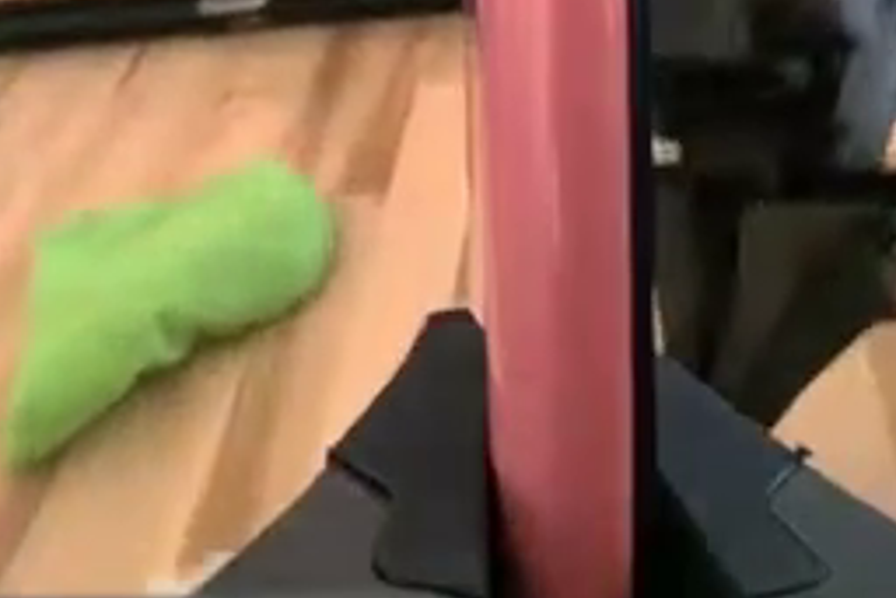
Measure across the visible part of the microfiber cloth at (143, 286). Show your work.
Real size ≈ 16.4 cm
Edge pixels: (17, 362), (311, 186)
Apparent size = sqrt((311 - 17)^2 + (362 - 186)^2) = 343 px
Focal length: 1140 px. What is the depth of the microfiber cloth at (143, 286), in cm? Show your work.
Depth = focal length * real size / apparent size = 1140 * 16.4 / 343 = 54.5 cm
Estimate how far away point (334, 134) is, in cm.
71.0
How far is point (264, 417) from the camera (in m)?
0.508
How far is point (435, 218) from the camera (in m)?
0.622
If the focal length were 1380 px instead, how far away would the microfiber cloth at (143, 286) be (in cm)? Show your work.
Depth = focal length * real size / apparent size = 1380 * 16.4 / 343 = 66.0 cm
